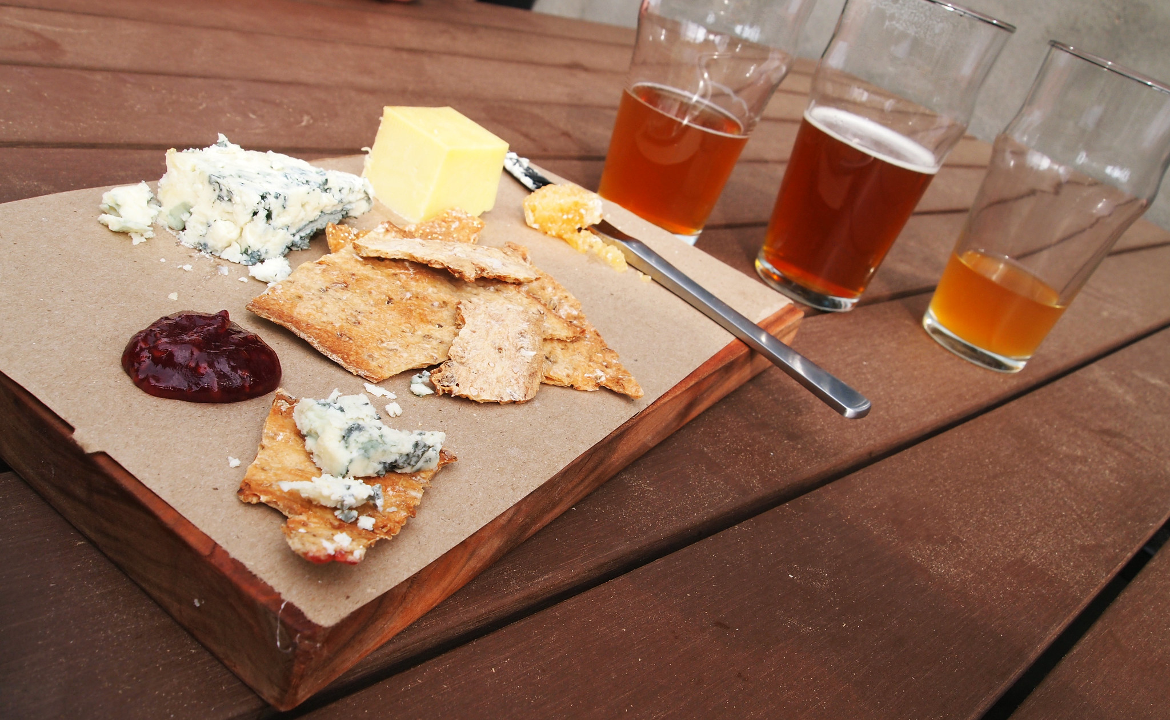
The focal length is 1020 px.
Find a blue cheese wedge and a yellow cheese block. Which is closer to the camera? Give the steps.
Blue cheese wedge: pixel (254, 200), depth ≈ 37.7 cm
Yellow cheese block: pixel (434, 163), depth ≈ 43.1 cm
Depths: 37.7 < 43.1
Answer: blue cheese wedge
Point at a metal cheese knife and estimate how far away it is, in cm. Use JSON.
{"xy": [712, 307], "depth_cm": 43.8}
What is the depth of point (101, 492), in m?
0.282
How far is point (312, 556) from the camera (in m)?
0.264
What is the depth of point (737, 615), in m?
0.327
